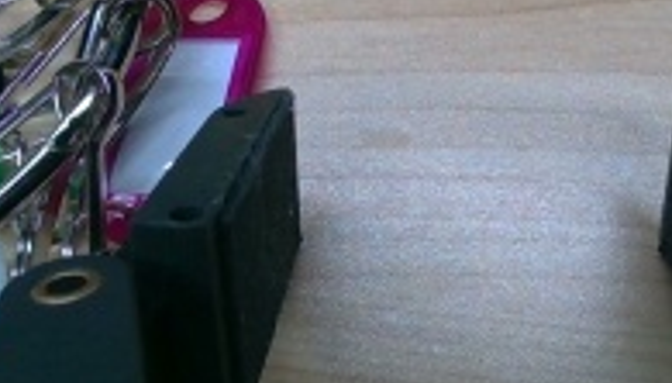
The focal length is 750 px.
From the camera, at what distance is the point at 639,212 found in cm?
10.9

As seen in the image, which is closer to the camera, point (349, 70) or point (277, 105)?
point (277, 105)

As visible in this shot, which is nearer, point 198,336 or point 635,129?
point 198,336

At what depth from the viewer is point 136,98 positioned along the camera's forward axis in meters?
0.117

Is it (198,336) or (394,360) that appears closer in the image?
(198,336)

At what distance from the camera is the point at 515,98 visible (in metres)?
0.118

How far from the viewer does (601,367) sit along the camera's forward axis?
0.101m

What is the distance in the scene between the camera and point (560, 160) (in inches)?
4.44

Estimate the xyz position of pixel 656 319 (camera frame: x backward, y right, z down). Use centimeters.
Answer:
(-10.3, 4.5, 1.8)

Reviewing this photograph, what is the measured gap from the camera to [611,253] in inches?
4.20

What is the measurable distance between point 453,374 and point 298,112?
4.7cm

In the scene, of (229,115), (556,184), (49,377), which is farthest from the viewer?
(556,184)

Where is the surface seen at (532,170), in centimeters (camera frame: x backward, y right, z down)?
(-11.3, 3.0, -0.3)

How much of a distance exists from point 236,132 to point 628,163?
0.062 meters

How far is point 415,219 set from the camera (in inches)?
4.40

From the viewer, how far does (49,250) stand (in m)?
0.109

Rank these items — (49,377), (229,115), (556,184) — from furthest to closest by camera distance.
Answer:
(556,184) > (229,115) > (49,377)

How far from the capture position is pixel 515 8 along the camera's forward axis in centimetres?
12.4

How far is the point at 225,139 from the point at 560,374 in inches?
2.17

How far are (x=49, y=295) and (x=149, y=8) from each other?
6.3 cm

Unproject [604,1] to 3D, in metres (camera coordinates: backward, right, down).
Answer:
(-0.123, 0.046, -0.033)

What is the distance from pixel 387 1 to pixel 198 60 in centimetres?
3.3
